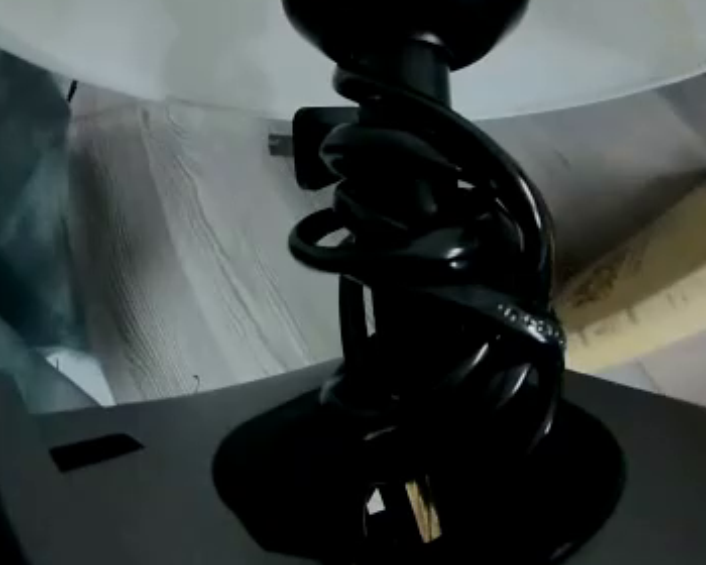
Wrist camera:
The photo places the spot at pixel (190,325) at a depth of 11 in.
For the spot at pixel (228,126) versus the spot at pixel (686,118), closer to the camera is the spot at pixel (686,118).
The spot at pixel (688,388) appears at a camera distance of 11 in.
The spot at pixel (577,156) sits 10 in from the camera.
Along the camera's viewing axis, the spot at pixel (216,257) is 12 in out.
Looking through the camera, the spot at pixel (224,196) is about 12 in away.
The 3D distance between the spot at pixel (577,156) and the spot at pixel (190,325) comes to 17 in.
